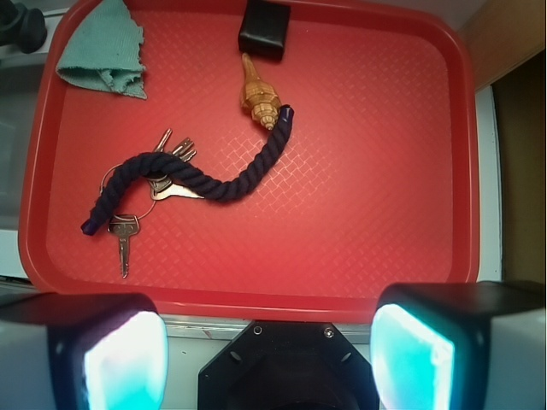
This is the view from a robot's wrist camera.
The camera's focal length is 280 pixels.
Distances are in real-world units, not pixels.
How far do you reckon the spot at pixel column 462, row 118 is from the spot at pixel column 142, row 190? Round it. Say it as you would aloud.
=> Thirty-one centimetres
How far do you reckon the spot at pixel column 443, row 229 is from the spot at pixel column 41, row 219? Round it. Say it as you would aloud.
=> Thirty-eight centimetres
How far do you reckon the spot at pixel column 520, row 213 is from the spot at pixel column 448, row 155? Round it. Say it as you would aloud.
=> Nine centimetres
